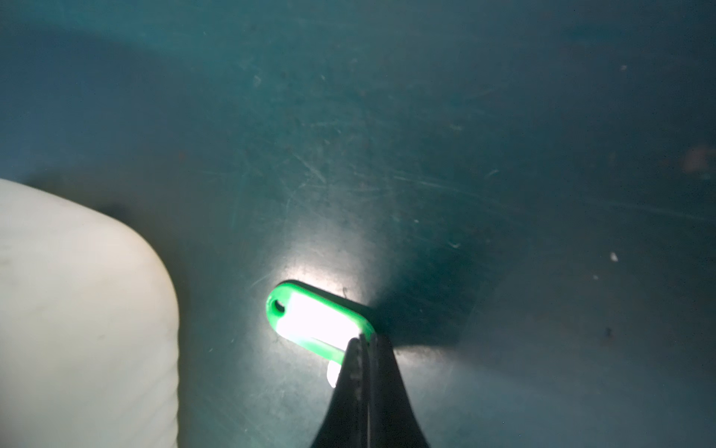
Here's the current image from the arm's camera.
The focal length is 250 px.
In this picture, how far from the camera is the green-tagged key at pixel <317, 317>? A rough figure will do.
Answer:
approximately 10 cm
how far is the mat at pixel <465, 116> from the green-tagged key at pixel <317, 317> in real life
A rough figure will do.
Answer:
approximately 8 cm
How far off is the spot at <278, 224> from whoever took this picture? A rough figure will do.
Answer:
approximately 10 cm
